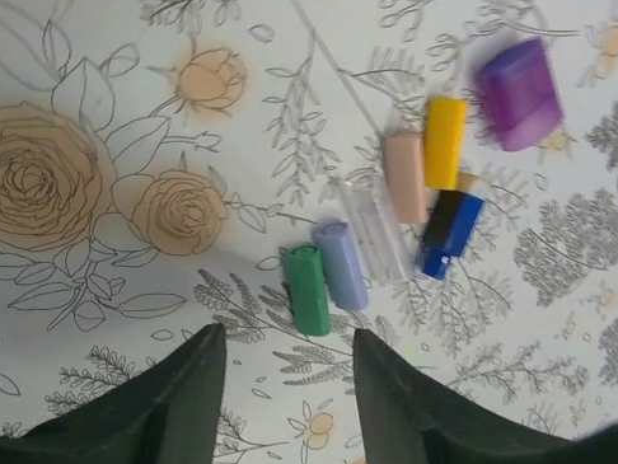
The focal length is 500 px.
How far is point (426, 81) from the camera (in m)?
0.169
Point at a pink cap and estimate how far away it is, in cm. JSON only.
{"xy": [402, 146], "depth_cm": 16.6}
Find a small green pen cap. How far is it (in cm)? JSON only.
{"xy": [304, 261], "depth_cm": 16.3}
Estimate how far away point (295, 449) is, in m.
0.201
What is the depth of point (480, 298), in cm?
21.4
